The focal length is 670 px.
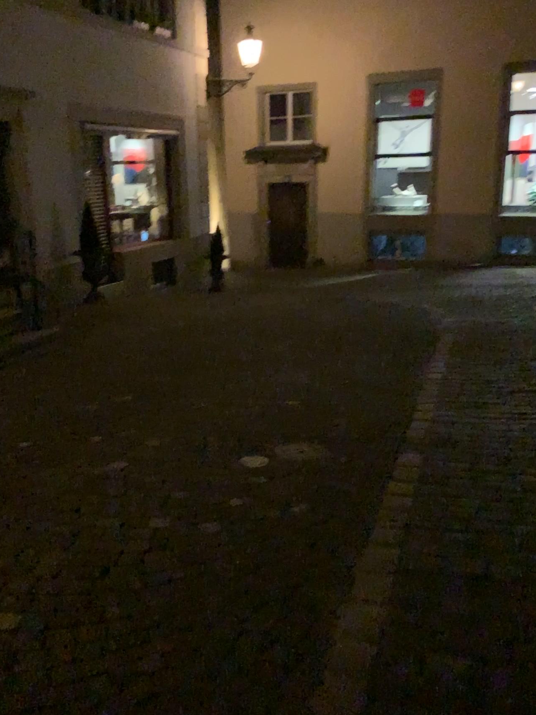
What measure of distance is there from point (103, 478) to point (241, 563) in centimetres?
113

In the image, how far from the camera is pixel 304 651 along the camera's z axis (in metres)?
2.16

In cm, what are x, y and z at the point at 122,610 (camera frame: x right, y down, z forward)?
(-51, 89, 234)

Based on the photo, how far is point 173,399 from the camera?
15.9 feet

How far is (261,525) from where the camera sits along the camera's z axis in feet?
9.90

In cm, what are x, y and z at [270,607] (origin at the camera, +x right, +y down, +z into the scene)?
(1, 90, 239)

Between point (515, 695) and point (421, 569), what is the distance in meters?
0.71

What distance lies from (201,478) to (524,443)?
6.33 ft

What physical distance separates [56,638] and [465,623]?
137 centimetres

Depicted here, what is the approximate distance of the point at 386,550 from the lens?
9.13 feet

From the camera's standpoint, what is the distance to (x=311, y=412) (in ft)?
15.2

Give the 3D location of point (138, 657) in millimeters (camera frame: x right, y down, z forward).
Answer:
(-409, 947, 2095)

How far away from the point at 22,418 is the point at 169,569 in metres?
2.23

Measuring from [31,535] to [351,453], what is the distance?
1.85 m

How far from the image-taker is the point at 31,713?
186cm

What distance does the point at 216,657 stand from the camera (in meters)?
2.11

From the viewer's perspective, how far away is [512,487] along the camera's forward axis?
132 inches

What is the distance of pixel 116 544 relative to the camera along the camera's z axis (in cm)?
280
